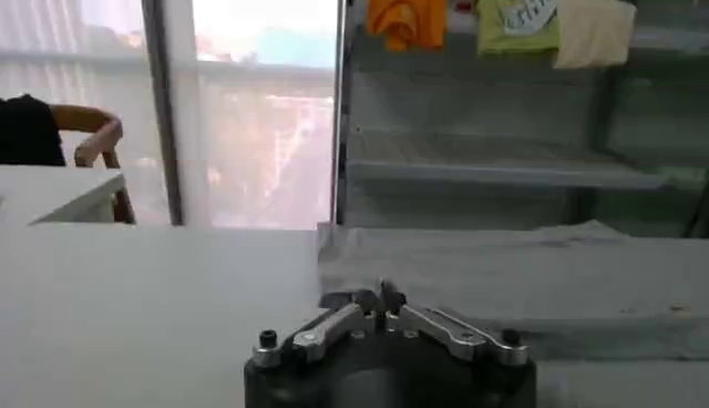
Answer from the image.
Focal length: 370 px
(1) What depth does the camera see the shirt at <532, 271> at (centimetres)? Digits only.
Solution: 36.6
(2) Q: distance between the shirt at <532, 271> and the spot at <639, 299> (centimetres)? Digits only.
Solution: 9.1
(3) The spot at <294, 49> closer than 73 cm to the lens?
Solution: no
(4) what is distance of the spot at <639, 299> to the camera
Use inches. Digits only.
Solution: 13.0
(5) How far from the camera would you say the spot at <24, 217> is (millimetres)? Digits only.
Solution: 410
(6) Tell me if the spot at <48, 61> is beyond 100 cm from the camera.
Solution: yes
